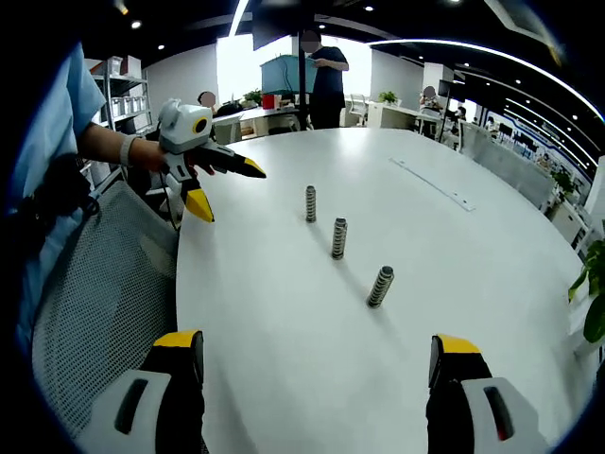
Question: For the log: distance between the surface at (226,96) and the surface at (420,308)?
a. 1039 centimeters b. 479 centimeters
Answer: b.

Question: For the log: distance between the surface at (383,340) and the surface at (421,178)?
a. 45 centimeters b. 92 centimeters
Answer: a.

Question: For the log: distance between the surface at (164,321) and the surface at (414,374)?
a. 102 centimeters b. 17 centimeters c. 31 centimeters d. 56 centimeters
Answer: c.

Question: Between the surface at (450,244) and the surface at (420,308), which is nearer the lens?
a. the surface at (450,244) b. the surface at (420,308)
Answer: b.

Question: i need the depth for the surface at (164,321)
a. 11 centimeters b. 20 centimeters
Answer: b.

